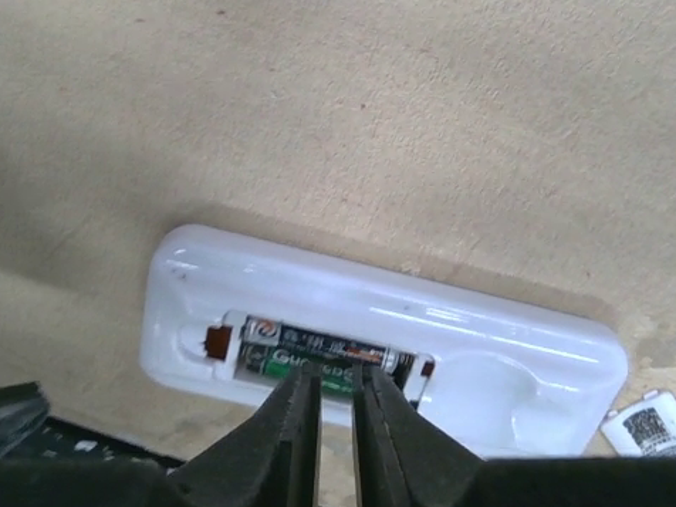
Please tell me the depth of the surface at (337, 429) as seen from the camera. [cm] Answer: Roughly 20.0 cm.
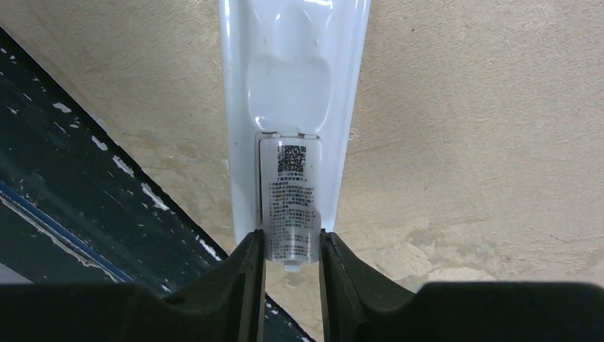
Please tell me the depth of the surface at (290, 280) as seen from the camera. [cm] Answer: Roughly 21.7 cm.
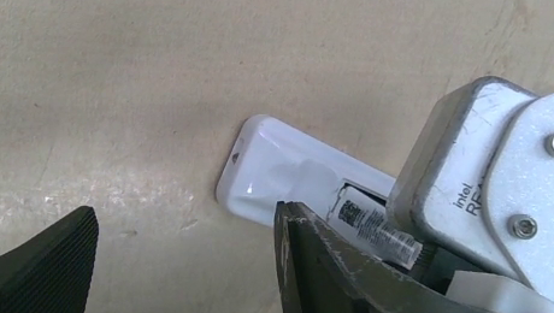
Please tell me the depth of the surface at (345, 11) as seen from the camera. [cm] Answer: Roughly 27.1 cm.
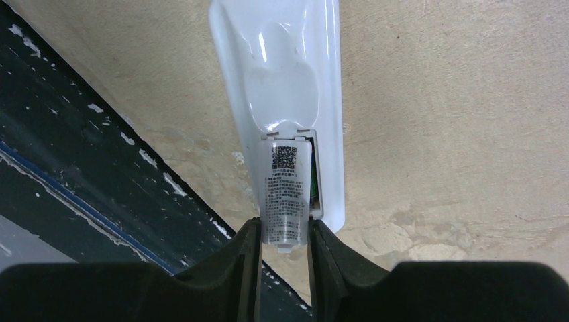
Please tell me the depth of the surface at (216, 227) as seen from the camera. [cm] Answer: Roughly 19.4 cm.
